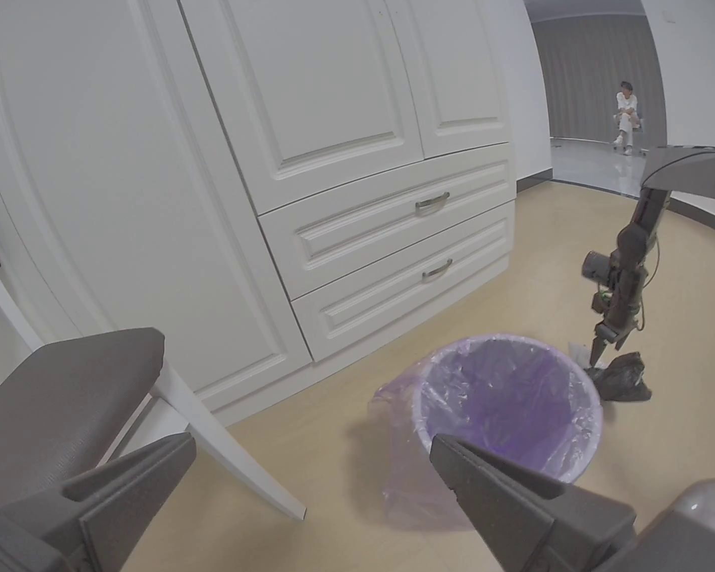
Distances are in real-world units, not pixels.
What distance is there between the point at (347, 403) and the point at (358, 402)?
2.5 centimeters.

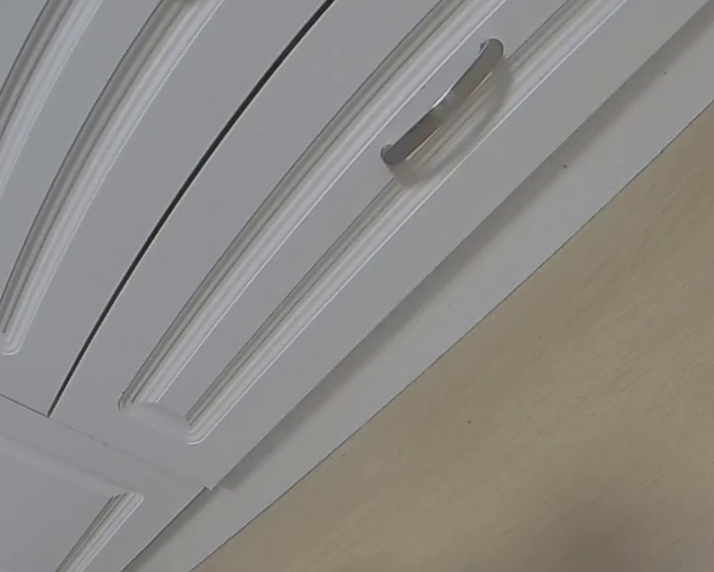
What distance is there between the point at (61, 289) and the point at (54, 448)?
18.1 centimeters.

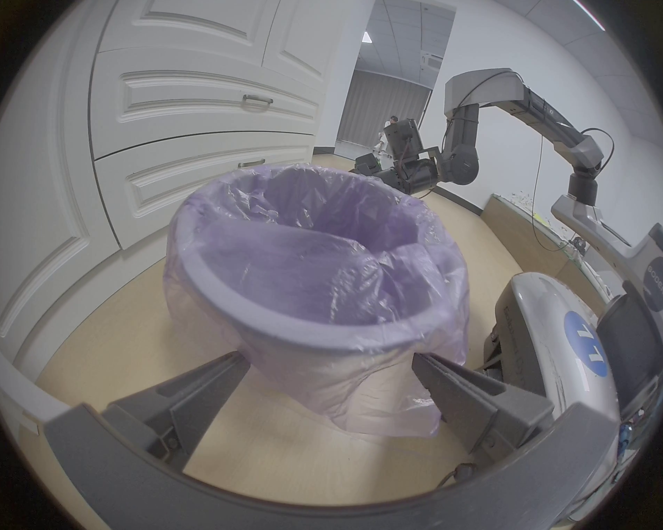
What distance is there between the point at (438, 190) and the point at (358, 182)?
233.7 centimeters.

